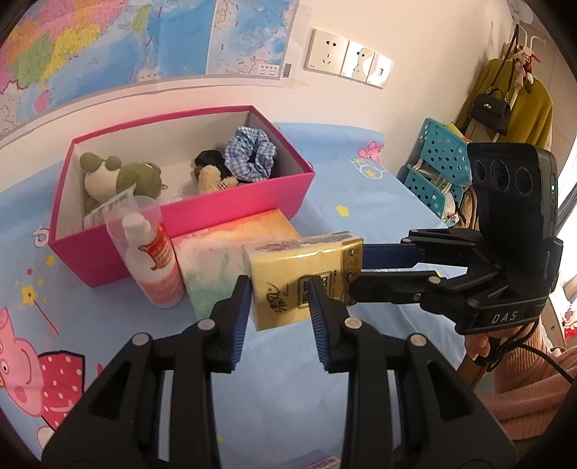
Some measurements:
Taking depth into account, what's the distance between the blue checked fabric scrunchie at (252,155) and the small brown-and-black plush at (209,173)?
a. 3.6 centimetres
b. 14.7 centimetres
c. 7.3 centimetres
c
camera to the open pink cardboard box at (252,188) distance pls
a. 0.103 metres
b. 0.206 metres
b
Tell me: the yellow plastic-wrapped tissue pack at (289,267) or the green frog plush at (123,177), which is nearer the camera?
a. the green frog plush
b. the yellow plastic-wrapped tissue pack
b
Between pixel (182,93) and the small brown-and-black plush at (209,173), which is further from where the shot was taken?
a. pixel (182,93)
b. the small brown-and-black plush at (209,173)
a
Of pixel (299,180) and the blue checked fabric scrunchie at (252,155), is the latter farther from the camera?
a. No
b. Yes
b
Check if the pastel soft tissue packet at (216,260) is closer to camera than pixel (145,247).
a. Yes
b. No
b
